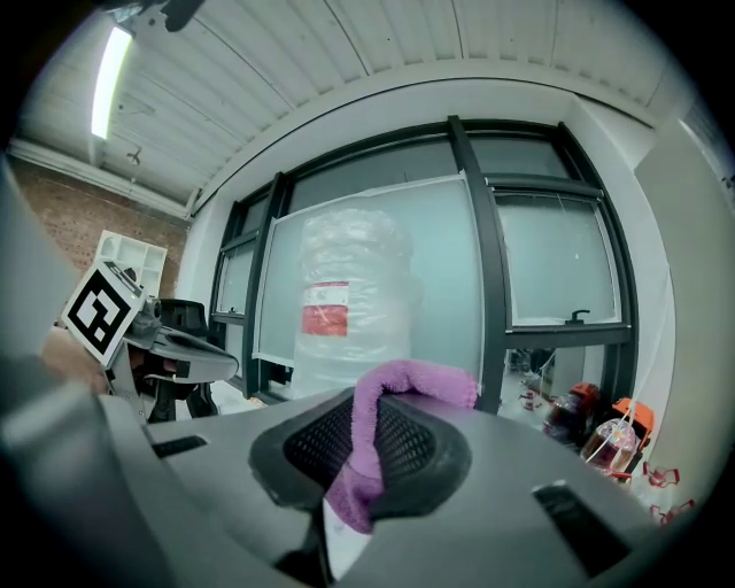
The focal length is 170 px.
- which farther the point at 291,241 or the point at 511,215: The point at 291,241.
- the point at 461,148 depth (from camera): 78.5 cm.
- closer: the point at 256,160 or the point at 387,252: The point at 387,252.
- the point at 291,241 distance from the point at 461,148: 137.0 cm.
